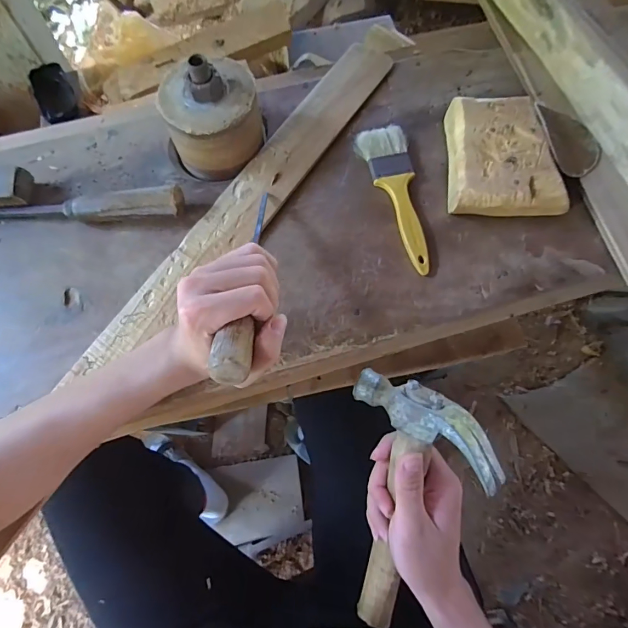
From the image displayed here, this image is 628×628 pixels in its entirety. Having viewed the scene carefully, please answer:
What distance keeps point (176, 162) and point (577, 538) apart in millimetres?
1163

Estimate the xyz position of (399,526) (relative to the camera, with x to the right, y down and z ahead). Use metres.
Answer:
(0.065, 0.164, 0.315)

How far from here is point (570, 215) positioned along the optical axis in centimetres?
43.0

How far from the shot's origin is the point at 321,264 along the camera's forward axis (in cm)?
41.3

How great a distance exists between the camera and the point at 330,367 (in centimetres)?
47.0

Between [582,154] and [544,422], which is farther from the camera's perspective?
[544,422]

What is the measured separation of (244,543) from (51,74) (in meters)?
1.003

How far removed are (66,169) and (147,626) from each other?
1.769 ft

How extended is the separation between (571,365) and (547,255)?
86.2 centimetres

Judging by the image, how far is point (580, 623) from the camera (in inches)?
35.95

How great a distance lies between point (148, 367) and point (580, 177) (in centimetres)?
47.0

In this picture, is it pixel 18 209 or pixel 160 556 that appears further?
pixel 160 556

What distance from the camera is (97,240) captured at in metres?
0.417

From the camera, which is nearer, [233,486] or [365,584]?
[365,584]

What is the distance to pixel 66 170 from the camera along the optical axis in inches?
17.70

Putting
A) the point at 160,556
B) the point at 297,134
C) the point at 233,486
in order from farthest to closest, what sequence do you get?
the point at 233,486 → the point at 160,556 → the point at 297,134

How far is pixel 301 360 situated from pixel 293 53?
0.522 metres

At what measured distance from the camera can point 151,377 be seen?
320mm

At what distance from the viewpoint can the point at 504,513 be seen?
1.001 meters

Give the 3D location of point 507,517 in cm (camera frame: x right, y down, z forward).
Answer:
(46.4, 49.0, 99.7)

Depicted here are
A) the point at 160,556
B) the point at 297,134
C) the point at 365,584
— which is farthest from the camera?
the point at 160,556

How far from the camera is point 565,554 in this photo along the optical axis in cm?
95.9

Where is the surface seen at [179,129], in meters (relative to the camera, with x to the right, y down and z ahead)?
(-0.134, -0.184, 0.383)
